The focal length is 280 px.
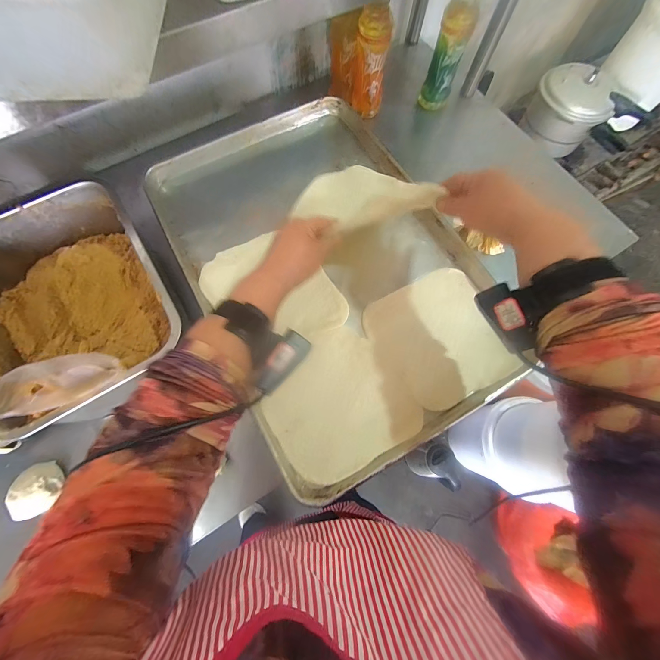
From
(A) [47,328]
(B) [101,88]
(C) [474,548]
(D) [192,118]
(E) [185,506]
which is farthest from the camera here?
(C) [474,548]

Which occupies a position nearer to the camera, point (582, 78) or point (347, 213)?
point (347, 213)

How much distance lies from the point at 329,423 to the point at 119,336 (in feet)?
1.152

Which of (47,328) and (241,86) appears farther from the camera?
(241,86)

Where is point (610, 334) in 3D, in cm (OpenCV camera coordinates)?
(21.1, 0.3, 21.5)

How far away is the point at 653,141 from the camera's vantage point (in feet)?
4.774

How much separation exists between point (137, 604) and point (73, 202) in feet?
1.894

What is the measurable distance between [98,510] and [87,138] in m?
0.774

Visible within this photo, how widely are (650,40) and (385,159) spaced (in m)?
1.273

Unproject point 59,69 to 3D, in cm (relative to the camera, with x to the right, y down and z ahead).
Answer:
(-25.1, -24.2, 26.4)

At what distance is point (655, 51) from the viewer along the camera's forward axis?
97.1 cm

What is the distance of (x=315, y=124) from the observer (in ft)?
1.855

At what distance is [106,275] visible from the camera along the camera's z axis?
50.4 centimetres

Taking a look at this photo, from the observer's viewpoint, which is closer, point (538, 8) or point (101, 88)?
point (101, 88)

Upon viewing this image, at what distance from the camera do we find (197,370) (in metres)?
0.240

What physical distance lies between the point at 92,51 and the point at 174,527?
0.409 metres

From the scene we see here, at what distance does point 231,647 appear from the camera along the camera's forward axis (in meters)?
0.156

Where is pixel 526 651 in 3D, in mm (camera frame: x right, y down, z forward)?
(114, 187, 165)

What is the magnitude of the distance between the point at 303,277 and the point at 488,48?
0.770 m

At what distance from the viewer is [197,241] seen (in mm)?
489

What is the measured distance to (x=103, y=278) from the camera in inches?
19.81

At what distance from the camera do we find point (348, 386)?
16.07 inches

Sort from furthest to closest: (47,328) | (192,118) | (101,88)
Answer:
(192,118) > (47,328) > (101,88)
